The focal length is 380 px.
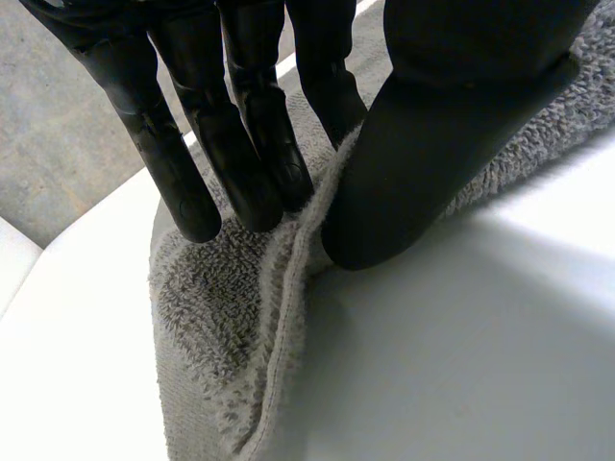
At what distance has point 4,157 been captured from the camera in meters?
0.533

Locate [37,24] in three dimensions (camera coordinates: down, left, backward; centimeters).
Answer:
(-28.0, 36.1, -50.0)

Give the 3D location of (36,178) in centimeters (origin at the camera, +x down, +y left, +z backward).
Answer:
(-8.3, 40.4, -55.6)

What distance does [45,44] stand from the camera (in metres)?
0.509

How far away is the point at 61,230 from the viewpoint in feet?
1.931

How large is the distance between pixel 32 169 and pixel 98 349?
443 mm

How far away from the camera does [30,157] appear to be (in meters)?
0.545

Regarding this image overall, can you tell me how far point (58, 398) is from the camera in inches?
8.72

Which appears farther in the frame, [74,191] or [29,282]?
[74,191]

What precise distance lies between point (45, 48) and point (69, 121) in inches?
3.80

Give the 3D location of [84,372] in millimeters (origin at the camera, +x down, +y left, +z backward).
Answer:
(85, 137, -229)

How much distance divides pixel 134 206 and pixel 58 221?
210 millimetres

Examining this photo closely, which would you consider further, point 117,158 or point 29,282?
point 117,158

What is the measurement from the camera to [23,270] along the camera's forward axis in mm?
491

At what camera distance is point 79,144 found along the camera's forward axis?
0.562 meters

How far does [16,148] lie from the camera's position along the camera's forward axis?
1.754 ft

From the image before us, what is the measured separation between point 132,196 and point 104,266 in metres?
0.176

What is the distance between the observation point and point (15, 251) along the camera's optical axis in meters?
0.511

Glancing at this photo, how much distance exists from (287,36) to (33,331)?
0.551m

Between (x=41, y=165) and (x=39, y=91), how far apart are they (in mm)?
104
